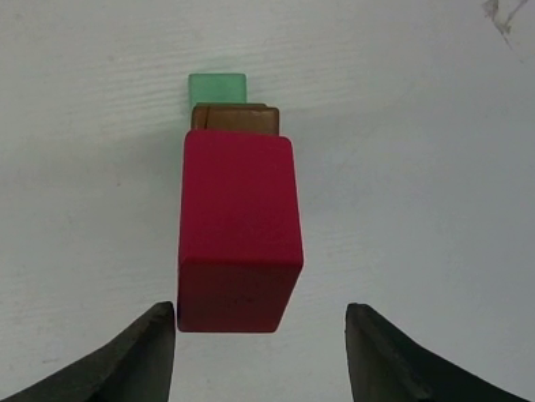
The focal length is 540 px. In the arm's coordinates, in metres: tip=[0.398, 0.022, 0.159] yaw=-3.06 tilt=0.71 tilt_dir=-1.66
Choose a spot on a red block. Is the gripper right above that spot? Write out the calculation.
Red block: pixel (241, 255)
Where the gripper would land: (264, 301)
Offset right in the image ≈ -0.008 m
Offset up in the image ≈ 0.017 m
Image right, in the arm's axes = (cos(yaw), sin(yaw)) = (cos(-3.06), sin(-3.06)) = (-0.997, -0.082)
Image up, in the arm's axes = (-sin(yaw), cos(yaw)) = (0.082, -0.997)
Move = offset right · image right + offset up · image up = -0.008 · (-0.997, -0.082) + 0.017 · (0.082, -0.997) = (0.009, -0.016) m
New position = tip + move = (0.398, 0.022) + (0.009, -0.016) = (0.407, 0.006) m
Length of the move = √(0.009² + (-0.016)²) = 0.018 m
Lined up (within 0.02 m)? 0.018 < 0.02, so yes
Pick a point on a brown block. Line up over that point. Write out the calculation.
Brown block: pixel (253, 119)
Where the gripper would land: (264, 301)
Offset right in the image ≈ 0.001 m
Offset up in the image ≈ 0.051 m
Image right, in the arm's axes = (cos(yaw), sin(yaw)) = (cos(-3.06), sin(-3.06)) = (-0.997, -0.082)
Image up, in the arm's axes = (-sin(yaw), cos(yaw)) = (0.082, -0.997)
Move = offset right · image right + offset up · image up = 0.001 · (-0.997, -0.082) + 0.051 · (0.082, -0.997) = (0.003, -0.051) m
New position = tip + move = (0.398, 0.022) + (0.003, -0.051) = (0.401, -0.029) m
Length of the move = √(0.003² + (-0.051)²) = 0.051 m
Lined up already (within 0.02 m)? 0.051 ≥ 0.02, so no
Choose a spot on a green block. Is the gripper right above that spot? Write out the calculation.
Green block: pixel (208, 89)
Where the gripper would land: (264, 301)
Offset right in the image ≈ -0.009 m
Offset up in the image ≈ 0.070 m
Image right, in the arm's axes = (cos(yaw), sin(yaw)) = (cos(-3.06), sin(-3.06)) = (-0.997, -0.082)
Image up, in the arm's axes = (-sin(yaw), cos(yaw)) = (0.082, -0.997)
Move = offset right · image right + offset up · image up = -0.009 · (-0.997, -0.082) + 0.070 · (0.082, -0.997) = (0.015, -0.069) m
New position = tip + move = (0.398, 0.022) + (0.015, -0.069) = (0.413, -0.047) m
Length of the move = √(0.015² + (-0.069)²) = 0.071 m
Lined up (within 0.02 m)? 0.071 ≥ 0.02, so no
